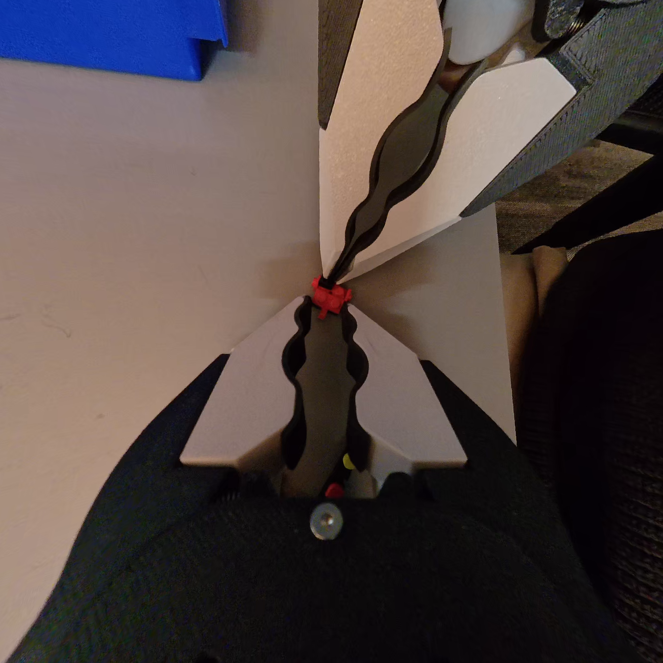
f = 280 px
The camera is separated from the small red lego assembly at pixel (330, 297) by 148 millimetres.
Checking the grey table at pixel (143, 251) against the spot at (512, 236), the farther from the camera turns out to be the spot at (512, 236).
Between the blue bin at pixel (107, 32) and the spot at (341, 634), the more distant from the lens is the blue bin at pixel (107, 32).
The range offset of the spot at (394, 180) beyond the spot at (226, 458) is 106 millimetres.
